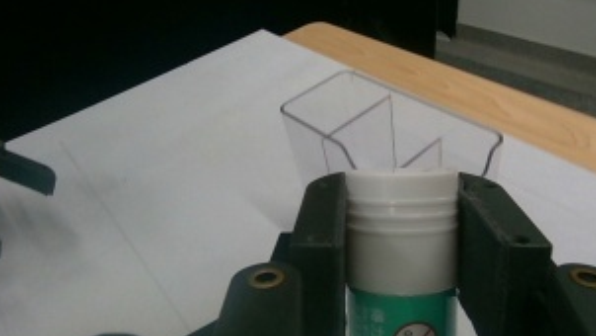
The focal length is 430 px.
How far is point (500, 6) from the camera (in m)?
1.734
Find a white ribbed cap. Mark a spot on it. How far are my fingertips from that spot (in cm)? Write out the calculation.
Where the fingertips would meet: pixel (396, 210), depth ≈ 11.2 cm
White ribbed cap: pixel (401, 220), depth ≈ 8.8 cm
Ahead = object depth - fingertip depth = 8.8 - 11.2 = -2.4 cm
Right of the fingertips ≈ -0.1 cm
Down from the fingertips ≈ 0.1 cm
Straight-line distance = sqrt(ahead^2 + right^2 + down^2) = sqrt((-2.4)^2 + (-0.1)^2 + 0.1^2) = 2.4 cm
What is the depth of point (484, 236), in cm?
8.1
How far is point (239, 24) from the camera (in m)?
1.118
